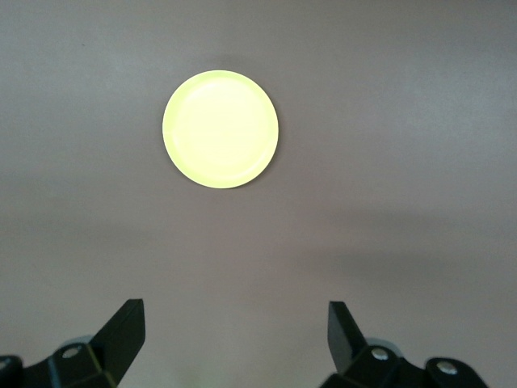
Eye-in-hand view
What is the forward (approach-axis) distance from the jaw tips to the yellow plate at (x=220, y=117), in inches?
14.2in.
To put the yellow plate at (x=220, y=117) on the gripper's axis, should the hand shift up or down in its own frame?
Move up.
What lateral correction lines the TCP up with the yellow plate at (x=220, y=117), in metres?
Maybe 0.051m to the left.
